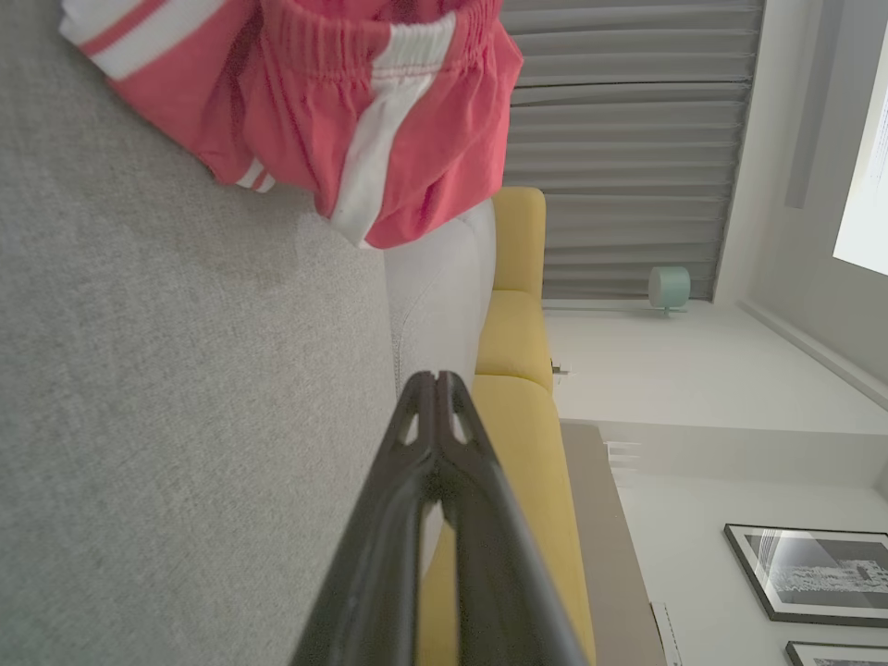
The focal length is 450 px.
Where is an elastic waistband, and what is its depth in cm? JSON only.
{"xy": [328, 47], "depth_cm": 11.3}
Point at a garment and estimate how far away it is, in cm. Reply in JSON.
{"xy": [337, 98], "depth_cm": 12.8}
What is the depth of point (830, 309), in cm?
264.0
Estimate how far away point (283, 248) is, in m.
0.211
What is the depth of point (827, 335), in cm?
265.5
